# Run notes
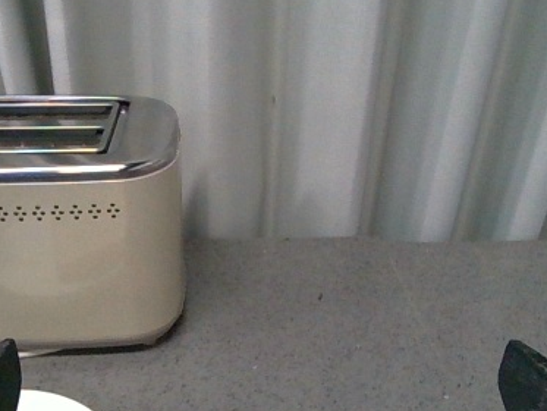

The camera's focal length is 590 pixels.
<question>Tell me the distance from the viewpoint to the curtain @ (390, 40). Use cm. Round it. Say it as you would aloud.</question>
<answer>Sixty centimetres</answer>
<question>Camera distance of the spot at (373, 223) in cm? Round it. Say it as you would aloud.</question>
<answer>Seventy-three centimetres</answer>
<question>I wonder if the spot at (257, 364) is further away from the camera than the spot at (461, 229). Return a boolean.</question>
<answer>False</answer>
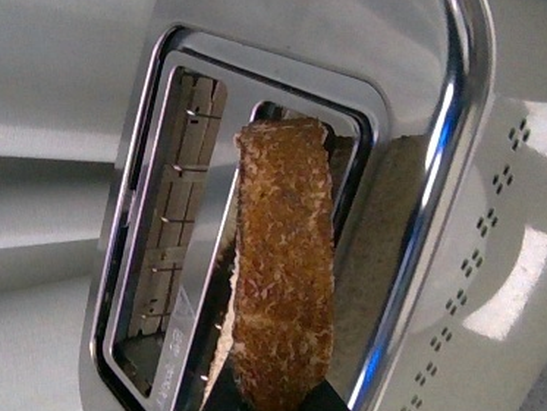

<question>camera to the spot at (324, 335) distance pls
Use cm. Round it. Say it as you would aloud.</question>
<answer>Nine centimetres</answer>
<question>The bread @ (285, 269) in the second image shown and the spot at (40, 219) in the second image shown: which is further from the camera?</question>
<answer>The spot at (40, 219) in the second image shown</answer>
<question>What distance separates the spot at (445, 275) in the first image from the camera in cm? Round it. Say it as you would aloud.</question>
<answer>Sixty-three centimetres</answer>
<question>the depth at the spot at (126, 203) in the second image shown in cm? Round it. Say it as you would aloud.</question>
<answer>Twenty-six centimetres</answer>
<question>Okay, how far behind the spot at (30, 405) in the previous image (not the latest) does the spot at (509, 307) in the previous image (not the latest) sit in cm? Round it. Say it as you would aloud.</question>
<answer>Seventeen centimetres</answer>
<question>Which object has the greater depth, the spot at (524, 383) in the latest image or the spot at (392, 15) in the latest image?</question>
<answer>The spot at (524, 383) in the latest image</answer>
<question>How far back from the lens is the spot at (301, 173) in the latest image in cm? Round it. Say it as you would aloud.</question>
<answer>Nine centimetres</answer>
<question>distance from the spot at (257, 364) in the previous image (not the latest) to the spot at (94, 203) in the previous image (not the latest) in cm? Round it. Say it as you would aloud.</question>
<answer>Twenty centimetres</answer>
